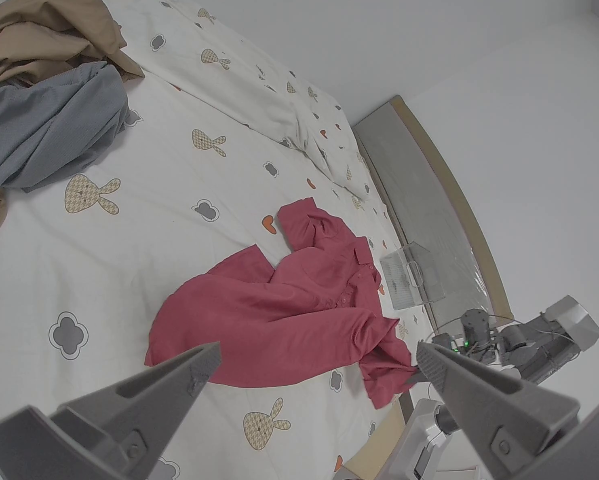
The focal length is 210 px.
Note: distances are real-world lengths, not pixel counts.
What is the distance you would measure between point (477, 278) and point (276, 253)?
39.37 inches

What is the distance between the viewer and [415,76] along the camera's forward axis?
100.5 cm

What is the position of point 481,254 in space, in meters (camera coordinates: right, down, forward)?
(0.911, 0.073, 0.829)

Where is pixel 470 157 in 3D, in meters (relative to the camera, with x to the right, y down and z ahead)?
(0.992, -0.491, 0.951)

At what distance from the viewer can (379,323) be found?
37.5 centimetres

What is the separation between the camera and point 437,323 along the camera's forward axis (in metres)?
0.922

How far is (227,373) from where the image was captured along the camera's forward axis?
0.212 meters

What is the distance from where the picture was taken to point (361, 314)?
0.375 m

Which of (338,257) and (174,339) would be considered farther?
(338,257)

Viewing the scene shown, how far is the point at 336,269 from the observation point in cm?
43.6

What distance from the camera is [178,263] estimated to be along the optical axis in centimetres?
27.3

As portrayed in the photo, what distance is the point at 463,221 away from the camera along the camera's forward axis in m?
0.889

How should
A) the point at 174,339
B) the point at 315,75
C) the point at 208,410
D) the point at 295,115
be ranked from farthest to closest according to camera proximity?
the point at 315,75 → the point at 295,115 → the point at 208,410 → the point at 174,339

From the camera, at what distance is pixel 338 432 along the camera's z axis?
313 millimetres

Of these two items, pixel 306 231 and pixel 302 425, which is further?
pixel 306 231

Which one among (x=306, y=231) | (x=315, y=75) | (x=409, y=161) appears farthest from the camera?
(x=409, y=161)

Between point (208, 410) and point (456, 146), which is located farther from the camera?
point (456, 146)

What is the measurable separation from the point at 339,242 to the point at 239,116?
419mm

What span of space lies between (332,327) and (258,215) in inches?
10.07

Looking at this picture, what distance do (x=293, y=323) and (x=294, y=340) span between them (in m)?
0.023

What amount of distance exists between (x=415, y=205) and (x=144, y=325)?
3.993 feet

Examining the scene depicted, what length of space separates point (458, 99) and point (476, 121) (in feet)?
0.690

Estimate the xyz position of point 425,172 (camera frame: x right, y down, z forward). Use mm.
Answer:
(695, -381, 1016)
